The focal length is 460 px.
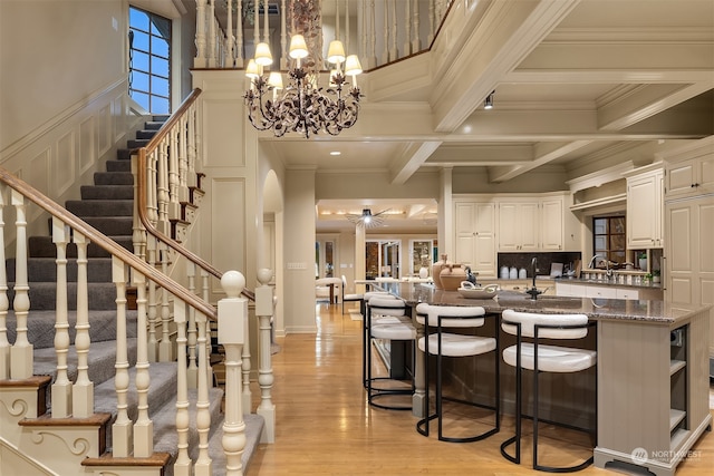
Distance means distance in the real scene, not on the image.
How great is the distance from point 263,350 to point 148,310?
2.86 feet

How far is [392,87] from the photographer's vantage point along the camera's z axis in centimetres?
452

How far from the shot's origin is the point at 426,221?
14.0 metres

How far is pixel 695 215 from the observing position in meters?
4.66

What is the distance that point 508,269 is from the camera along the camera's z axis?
827 cm

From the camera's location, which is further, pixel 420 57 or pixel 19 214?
pixel 420 57

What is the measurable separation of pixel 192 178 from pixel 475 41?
2812mm

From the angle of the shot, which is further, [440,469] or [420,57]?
[420,57]

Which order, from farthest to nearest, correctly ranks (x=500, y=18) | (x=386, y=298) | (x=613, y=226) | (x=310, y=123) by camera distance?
(x=613, y=226), (x=386, y=298), (x=310, y=123), (x=500, y=18)

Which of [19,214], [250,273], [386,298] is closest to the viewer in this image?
[19,214]

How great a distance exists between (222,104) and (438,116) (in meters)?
2.25

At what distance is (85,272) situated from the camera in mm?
2230

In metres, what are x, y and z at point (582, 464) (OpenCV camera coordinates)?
(1.41, 1.42, 2.88)

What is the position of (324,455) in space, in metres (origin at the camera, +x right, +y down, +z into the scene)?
(-0.22, 1.45, 3.08)

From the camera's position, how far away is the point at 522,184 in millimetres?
8492

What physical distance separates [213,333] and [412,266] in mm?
12170

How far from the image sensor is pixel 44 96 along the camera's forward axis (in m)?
4.27

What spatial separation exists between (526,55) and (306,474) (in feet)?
9.73

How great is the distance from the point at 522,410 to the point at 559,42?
2.82 metres

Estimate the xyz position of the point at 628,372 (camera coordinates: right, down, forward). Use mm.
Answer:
(1665, 827, 2826)

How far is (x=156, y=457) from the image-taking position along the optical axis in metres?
2.16

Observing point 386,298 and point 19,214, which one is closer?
point 19,214

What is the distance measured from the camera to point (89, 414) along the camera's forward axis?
223 cm
